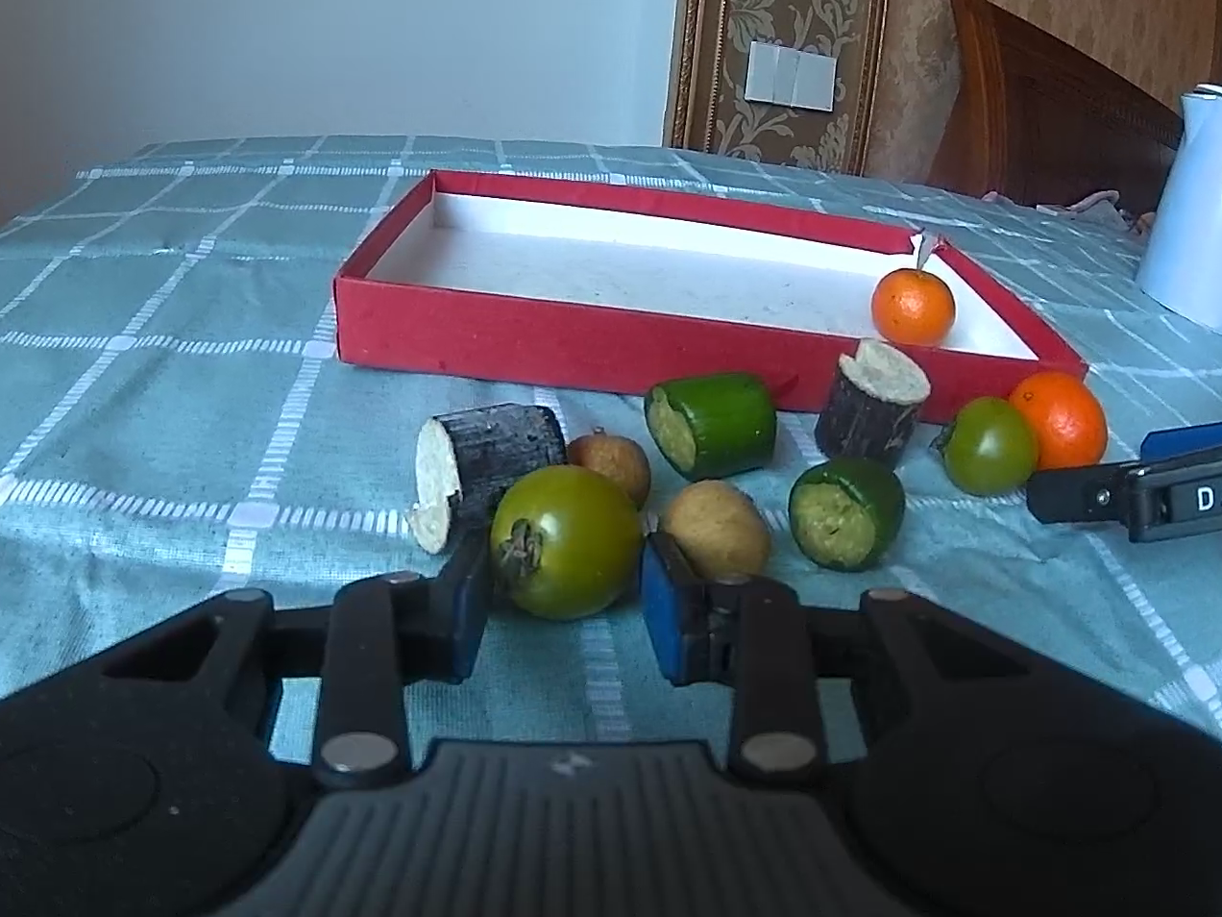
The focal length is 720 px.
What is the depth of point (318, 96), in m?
0.824
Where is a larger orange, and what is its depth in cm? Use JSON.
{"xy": [1058, 421], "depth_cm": 21.4}
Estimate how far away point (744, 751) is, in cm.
6.1
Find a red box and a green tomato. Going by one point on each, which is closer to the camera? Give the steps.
Red box: pixel (592, 351), depth ≈ 24.9 cm
Green tomato: pixel (568, 540), depth ≈ 13.9 cm
Comparison: 13.9 < 24.9
Answer: green tomato
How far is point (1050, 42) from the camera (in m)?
1.217
